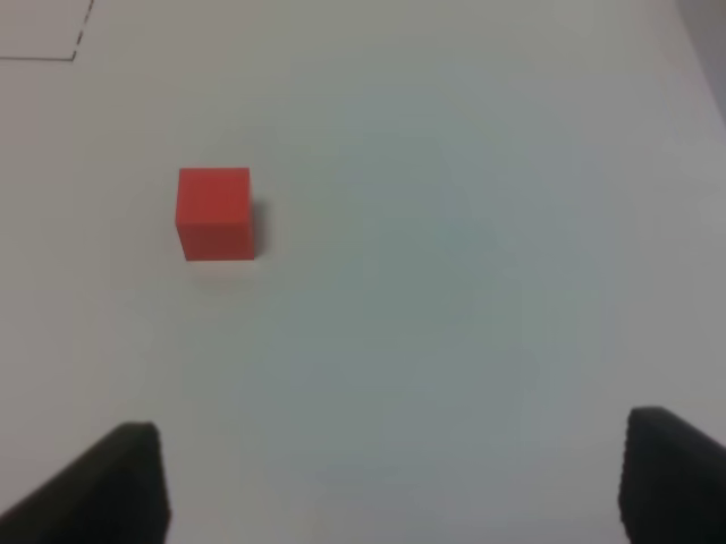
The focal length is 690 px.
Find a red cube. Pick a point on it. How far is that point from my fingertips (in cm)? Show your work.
Where the fingertips would meet: at (379, 444), depth ~ 12.0 cm
Red cube: at (212, 198), depth ~ 39.2 cm
Forward = object depth - fingertip depth = 39.2 - 12.0 = 27.2 cm
Right of the fingertips ~ -8.9 cm
Down from the fingertips ~ -7.2 cm
Distance = sqrt(forward**2 + right**2 + down**2) = sqrt(27.2**2 + (-8.9)**2 + (-7.2)**2) = 29.5 cm
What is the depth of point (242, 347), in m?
0.384
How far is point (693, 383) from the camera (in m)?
0.396
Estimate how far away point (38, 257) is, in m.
0.403
